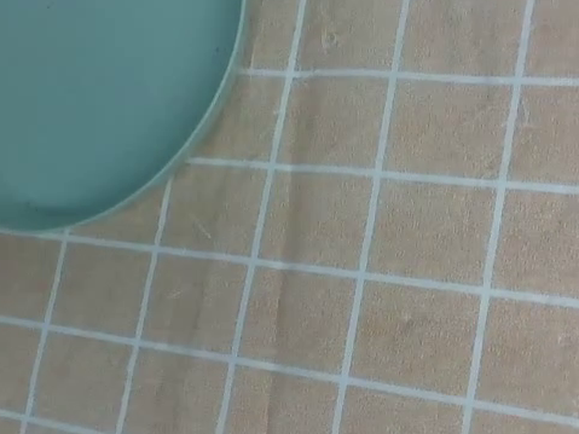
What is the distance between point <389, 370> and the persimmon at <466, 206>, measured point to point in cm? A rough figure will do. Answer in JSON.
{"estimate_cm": null}

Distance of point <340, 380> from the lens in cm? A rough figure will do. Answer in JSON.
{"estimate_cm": 41}

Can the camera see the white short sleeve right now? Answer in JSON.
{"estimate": false}

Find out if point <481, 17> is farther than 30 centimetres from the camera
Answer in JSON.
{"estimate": true}

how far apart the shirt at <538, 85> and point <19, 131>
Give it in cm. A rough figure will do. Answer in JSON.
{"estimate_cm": null}

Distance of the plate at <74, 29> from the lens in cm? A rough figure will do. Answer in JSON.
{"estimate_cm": 50}

